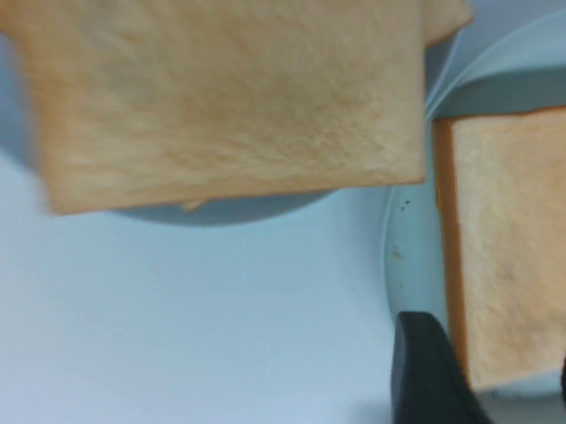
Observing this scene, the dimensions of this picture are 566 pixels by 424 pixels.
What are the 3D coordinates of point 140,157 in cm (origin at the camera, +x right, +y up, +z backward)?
(-3.9, 1.5, -14.7)

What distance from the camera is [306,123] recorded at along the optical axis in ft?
0.492

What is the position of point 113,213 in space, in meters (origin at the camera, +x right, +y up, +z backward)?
(-0.061, -0.001, -0.197)

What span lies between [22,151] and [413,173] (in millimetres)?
127

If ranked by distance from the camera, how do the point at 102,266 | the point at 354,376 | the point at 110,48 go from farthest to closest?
the point at 354,376 > the point at 102,266 > the point at 110,48

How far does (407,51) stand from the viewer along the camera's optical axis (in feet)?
0.499

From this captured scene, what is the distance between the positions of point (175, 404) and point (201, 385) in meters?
0.013

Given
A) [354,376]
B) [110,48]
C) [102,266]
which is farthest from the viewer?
[354,376]

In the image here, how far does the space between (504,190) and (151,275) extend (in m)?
0.140

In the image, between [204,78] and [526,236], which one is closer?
[204,78]

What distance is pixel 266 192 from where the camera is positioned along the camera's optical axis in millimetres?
154

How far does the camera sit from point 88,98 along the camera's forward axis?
14.2 centimetres

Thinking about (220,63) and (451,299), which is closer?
(220,63)

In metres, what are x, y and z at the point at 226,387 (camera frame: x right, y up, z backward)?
(-0.023, -0.072, -0.221)

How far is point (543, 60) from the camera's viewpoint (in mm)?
213

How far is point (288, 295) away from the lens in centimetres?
21.9

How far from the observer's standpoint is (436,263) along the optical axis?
0.224 meters

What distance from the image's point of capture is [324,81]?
0.149 meters

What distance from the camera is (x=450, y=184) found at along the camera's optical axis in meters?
0.202

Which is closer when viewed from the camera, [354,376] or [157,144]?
[157,144]

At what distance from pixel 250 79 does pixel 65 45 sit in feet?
0.156

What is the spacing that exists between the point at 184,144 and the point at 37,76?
0.131 feet

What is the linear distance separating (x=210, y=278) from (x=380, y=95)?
101mm
